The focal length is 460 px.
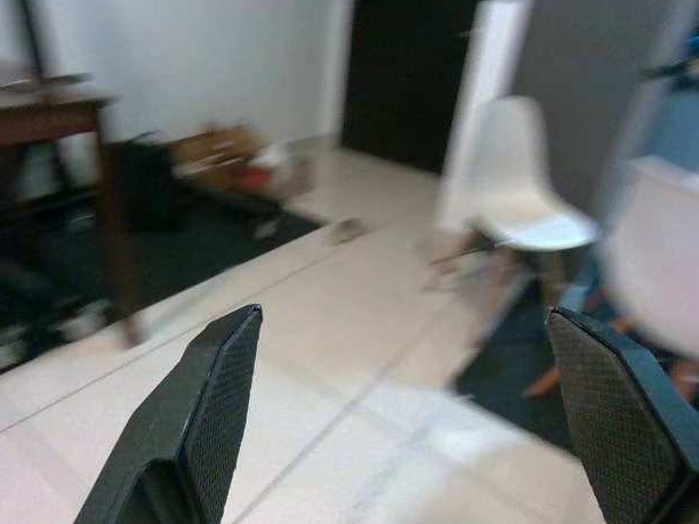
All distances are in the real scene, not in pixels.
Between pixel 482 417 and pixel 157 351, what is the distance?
2.719 feet

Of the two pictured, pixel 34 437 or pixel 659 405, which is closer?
pixel 659 405

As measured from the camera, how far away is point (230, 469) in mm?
86

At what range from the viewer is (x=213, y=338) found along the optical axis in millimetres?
89

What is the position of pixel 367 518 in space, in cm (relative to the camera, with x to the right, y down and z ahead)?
(3.2, 47.1, 84.3)

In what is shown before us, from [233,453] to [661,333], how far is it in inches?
40.08

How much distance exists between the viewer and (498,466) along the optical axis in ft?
3.153

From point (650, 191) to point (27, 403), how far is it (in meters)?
1.372

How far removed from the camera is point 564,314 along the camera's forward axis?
102 mm

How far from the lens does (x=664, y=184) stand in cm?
84.4

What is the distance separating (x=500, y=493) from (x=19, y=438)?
973 millimetres

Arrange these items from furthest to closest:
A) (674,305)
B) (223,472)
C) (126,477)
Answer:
(674,305) > (223,472) > (126,477)

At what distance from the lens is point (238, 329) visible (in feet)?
0.305

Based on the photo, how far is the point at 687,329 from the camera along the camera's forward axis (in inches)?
32.69

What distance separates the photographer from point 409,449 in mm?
979

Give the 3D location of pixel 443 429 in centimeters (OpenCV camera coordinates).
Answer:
(21.0, 37.6, 103.1)

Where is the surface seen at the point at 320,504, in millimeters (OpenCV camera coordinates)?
(-55, 453, 861)

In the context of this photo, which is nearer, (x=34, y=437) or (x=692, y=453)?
(x=692, y=453)

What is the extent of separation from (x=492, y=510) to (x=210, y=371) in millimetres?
962

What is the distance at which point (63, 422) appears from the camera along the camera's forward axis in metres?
0.979

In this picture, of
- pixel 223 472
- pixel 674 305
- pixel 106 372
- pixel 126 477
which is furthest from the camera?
pixel 106 372

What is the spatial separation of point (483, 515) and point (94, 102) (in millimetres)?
1087

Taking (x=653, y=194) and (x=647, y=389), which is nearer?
(x=647, y=389)
